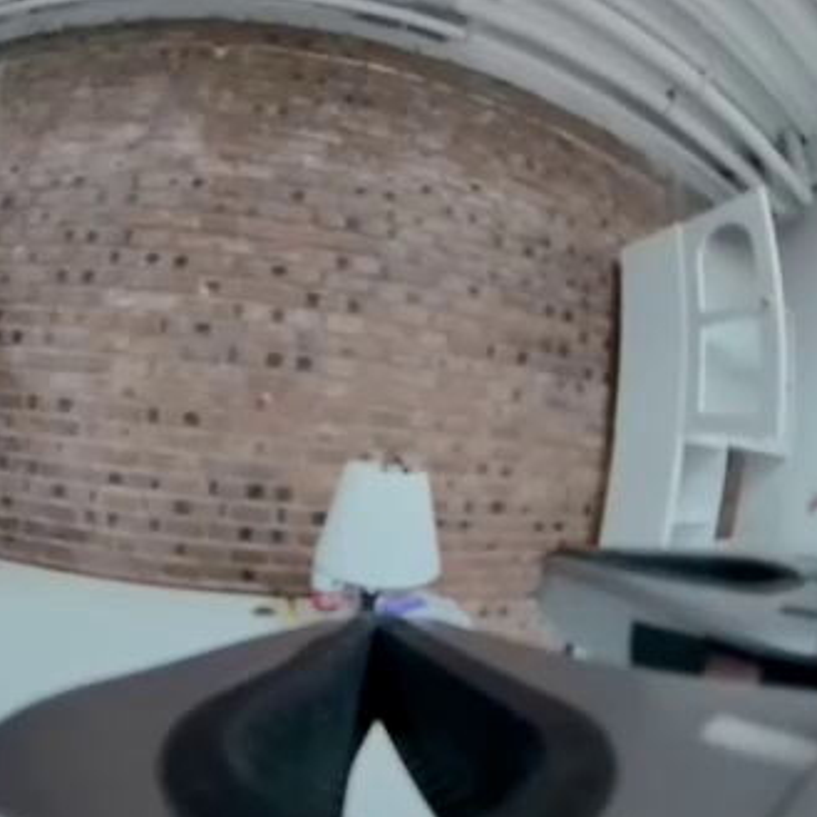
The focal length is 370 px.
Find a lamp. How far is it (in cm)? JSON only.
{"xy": [381, 540], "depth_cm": 56.2}
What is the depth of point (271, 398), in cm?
94.8
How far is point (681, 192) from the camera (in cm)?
127.6
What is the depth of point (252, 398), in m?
0.938
